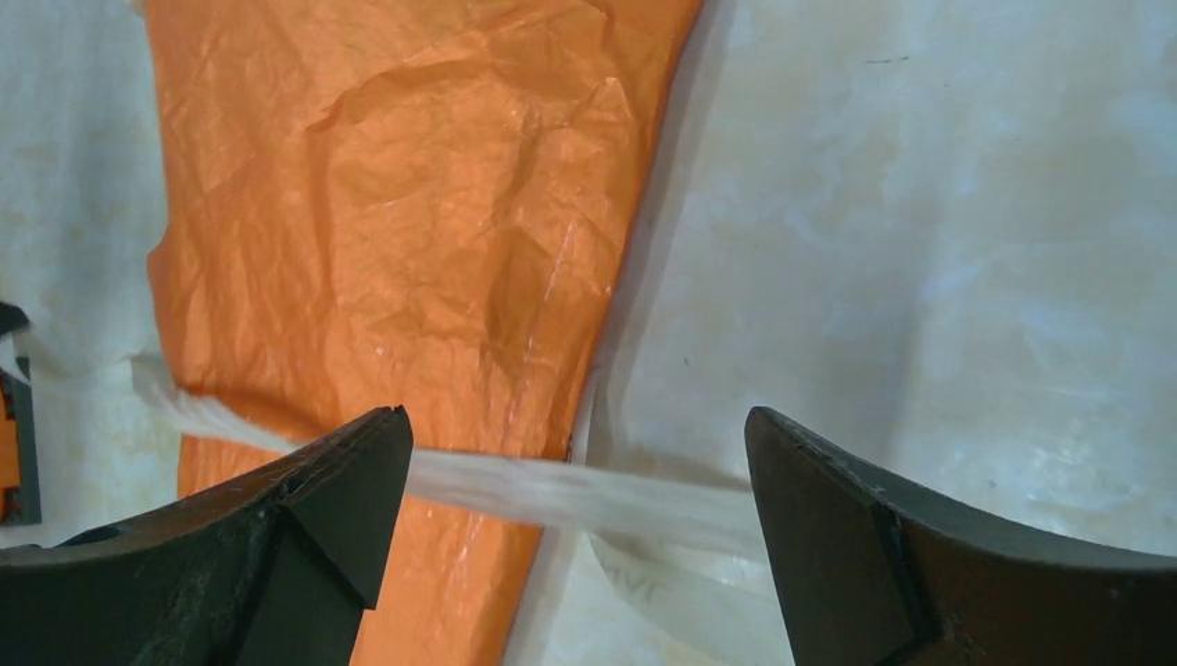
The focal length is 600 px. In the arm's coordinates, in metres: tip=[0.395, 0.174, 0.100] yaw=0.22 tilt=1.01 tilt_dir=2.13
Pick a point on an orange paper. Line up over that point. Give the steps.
Orange paper: at (410, 139)
Where the gripper would land: (679, 405)
Gap right in the picture ≈ -0.083 m
Gap up in the picture ≈ 0.095 m
Picture right, in the arm's axes = (cos(yaw), sin(yaw)) = (cos(0.22), sin(0.22)) = (0.976, 0.218)
Picture up, in the arm's axes = (-sin(yaw), cos(yaw)) = (-0.218, 0.976)
Move = gap right · picture right + gap up · picture up = -0.083 · (0.976, 0.218) + 0.095 · (-0.218, 0.976) = (-0.102, 0.075) m
Goal = tip + move = (0.395, 0.174) + (-0.102, 0.075) = (0.293, 0.249) m
Distance to move = √((-0.102)² + 0.075²) = 0.127 m
Lined up before moving (within 0.02 m)? 0.127 ≥ 0.02, so no
